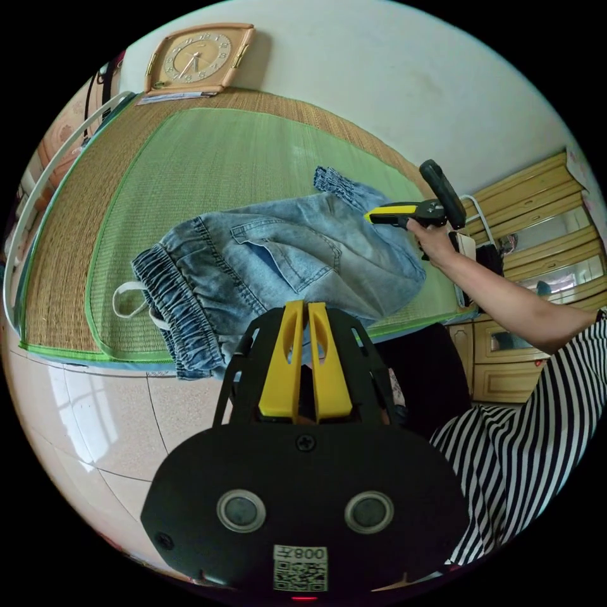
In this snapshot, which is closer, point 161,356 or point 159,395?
point 161,356

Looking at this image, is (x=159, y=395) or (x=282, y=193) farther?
(x=159, y=395)

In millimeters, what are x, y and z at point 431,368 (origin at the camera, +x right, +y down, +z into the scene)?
(417, 196, 486)

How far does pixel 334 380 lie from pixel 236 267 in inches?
9.83

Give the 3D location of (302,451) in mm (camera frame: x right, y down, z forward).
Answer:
(-1, 44, 45)

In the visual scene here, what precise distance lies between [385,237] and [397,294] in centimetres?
16.7

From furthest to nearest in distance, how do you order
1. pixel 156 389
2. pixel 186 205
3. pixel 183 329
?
pixel 156 389 → pixel 186 205 → pixel 183 329

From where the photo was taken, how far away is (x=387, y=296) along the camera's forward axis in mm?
418

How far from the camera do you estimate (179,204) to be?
0.849 feet

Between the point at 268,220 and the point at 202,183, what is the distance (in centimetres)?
17.9

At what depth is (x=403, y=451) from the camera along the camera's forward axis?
0.138 ft

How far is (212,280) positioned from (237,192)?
229mm

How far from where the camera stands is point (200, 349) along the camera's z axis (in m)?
0.196

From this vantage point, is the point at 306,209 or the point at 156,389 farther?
the point at 156,389

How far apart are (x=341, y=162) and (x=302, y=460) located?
70.8 centimetres

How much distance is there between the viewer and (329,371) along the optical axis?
76 millimetres

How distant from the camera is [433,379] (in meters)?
0.471

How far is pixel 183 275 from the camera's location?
0.668 ft

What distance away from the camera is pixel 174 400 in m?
0.658

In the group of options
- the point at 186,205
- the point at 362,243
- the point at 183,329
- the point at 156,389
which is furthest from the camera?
the point at 156,389

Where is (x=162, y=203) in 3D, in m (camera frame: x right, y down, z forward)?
(-0.288, -0.211, 0.242)

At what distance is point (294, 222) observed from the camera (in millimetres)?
340

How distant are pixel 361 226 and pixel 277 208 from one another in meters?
0.228
